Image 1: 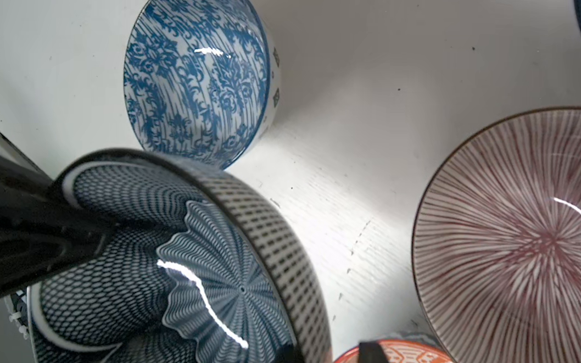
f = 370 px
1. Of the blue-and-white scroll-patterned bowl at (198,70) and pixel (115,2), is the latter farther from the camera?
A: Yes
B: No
A
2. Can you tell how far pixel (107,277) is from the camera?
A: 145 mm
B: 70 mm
A
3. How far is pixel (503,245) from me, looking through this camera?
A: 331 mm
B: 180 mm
B
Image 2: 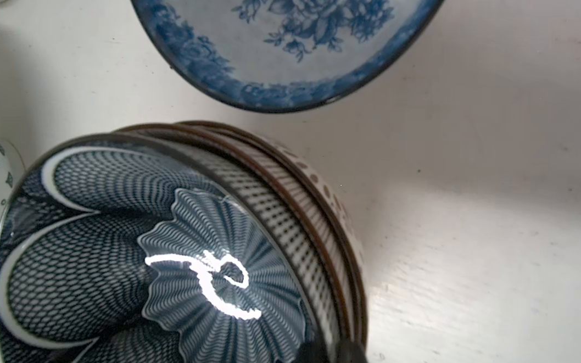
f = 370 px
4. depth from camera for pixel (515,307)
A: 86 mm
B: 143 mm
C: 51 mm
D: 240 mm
B
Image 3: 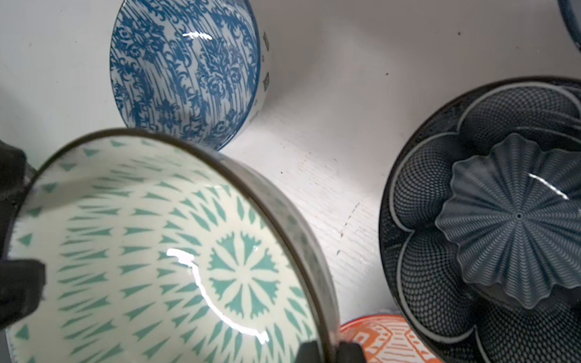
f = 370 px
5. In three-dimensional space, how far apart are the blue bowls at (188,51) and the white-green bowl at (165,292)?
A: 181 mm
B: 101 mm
A
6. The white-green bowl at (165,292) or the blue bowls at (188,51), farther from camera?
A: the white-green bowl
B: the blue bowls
B
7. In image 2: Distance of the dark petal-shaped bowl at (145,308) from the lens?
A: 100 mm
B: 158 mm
B
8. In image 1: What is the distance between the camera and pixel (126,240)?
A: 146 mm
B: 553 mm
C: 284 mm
A
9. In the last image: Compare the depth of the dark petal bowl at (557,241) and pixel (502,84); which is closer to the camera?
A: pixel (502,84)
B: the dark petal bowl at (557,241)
A
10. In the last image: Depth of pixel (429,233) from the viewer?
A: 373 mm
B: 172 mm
B
